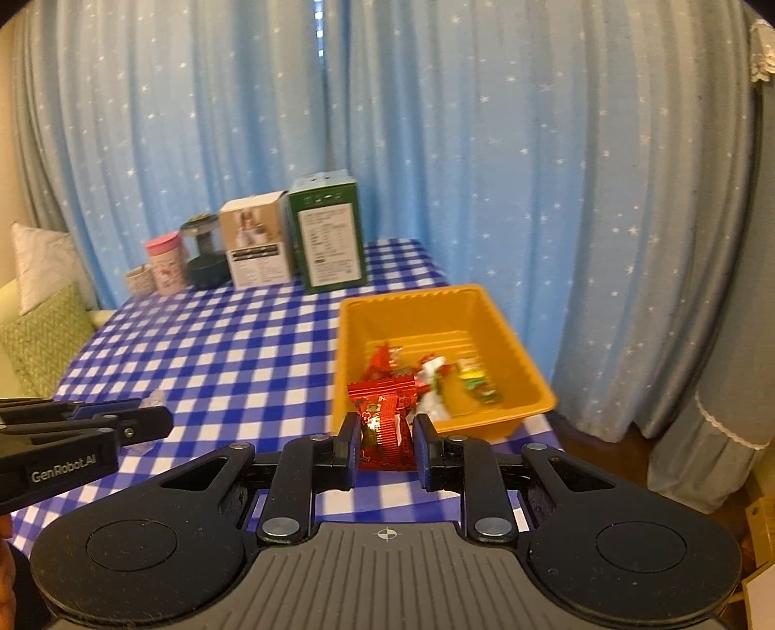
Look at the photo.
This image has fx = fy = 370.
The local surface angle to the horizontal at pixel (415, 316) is 74 deg.
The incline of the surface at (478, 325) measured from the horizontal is 76 deg.
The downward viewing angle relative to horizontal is 31 deg.
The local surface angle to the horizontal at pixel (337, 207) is 87 deg.
